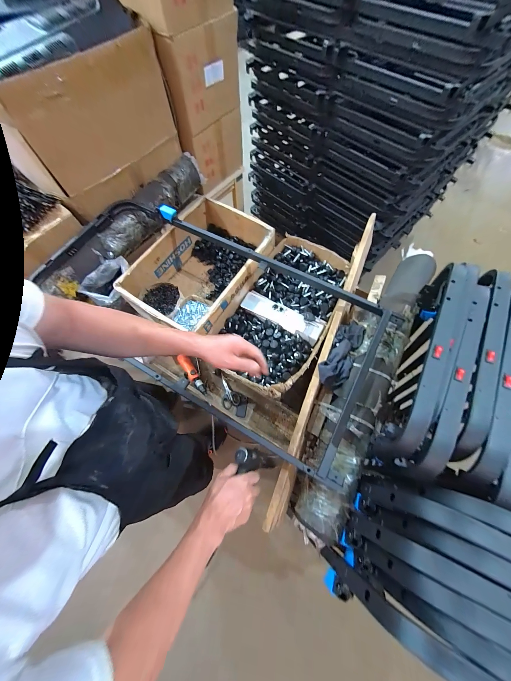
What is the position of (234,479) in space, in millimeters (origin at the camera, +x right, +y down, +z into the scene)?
(-45, 306, 484)

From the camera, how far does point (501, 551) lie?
31.5 centimetres

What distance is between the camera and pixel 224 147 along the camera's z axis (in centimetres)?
114.6

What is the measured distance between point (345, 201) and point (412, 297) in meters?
0.826

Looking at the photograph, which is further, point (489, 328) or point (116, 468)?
point (489, 328)

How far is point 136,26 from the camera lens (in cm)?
70.0

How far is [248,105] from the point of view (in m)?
1.279

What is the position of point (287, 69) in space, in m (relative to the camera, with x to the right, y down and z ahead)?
(0.152, -1.298, 1.054)

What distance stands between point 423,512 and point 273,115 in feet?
5.955

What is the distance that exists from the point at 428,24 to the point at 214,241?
36.28 inches

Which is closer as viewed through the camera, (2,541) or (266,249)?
(2,541)

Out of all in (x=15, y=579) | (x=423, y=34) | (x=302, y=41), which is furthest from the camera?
(x=302, y=41)

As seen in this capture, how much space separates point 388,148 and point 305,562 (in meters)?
1.939

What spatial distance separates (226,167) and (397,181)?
86.5 cm

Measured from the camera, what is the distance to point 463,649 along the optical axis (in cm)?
28.9

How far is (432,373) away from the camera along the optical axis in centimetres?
41.3

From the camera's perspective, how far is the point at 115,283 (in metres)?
0.748

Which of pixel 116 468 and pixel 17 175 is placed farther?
pixel 17 175

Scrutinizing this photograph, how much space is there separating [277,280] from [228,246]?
0.235 m

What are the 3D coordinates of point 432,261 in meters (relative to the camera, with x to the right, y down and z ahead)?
(0.627, -0.280, 0.781)

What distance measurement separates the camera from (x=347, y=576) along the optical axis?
17.39 inches

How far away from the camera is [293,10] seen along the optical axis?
88.0 centimetres

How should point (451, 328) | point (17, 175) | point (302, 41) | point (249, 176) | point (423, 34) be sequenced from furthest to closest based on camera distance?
point (249, 176)
point (302, 41)
point (17, 175)
point (423, 34)
point (451, 328)
